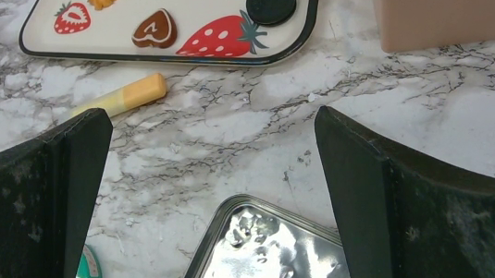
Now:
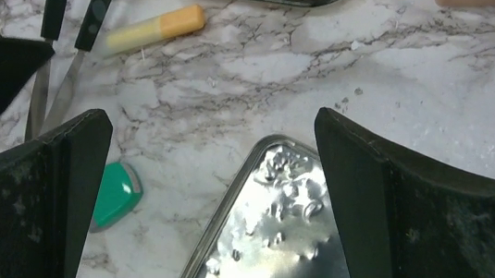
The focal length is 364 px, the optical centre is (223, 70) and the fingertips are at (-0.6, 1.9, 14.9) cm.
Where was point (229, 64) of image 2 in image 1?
[192, 128]
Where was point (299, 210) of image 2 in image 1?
out of view
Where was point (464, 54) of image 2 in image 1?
[416, 95]
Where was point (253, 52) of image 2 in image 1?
[215, 114]
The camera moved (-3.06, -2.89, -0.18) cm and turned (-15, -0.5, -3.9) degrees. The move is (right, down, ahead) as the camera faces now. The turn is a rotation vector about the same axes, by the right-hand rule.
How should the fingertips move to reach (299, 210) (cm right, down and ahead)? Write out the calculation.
Same point in image 1: out of view, so can't triangulate
Estimated depth ≈ 26.6 cm
Right of the camera = (x − centre x) × depth / focal length = (299 − 223) × 26.6 / 364 = 5.6 cm
Down from the camera = (y − centre y) × depth / focal length = (210 − 70) × 26.6 / 364 = 10.2 cm
From the fingertips = (right, down, depth) − fingertips = (5.6, 10.2, 26.6) − (-0.6, 1.9, 14.9) = (6.2, 8.3, 11.7) cm
Between the fingers? no
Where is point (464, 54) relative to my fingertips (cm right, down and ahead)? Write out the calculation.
Same point in image 1: (416, 95)
Lens distortion: small
Without the rotation = (416, 95) rotated by (15, 0.5, 3.9) degrees = (424, 12)
Shift in y = 12 − 54 = -42 px
Pixels from centre = 12 − 70 = -58 px
Depth = (focal length × move down − pixels from centre × move ahead) / shift = (364 × (-2.89) − (-58) × (-0.18)) / (-42) = (-1051.96 − 10.44) / (-42) = -1062.4 / (-42) = 25.3 cm
Right of the camera ≈ 17.0 cm
Down from the camera ≈ -1.1 cm
From the fingertips = (right, down, depth) − fingertips = (17.0, -1.1, 25.3) − (-0.6, 1.9, 14.9) = (17.6, -3.0, 10.4) cm
Between the fingers? no
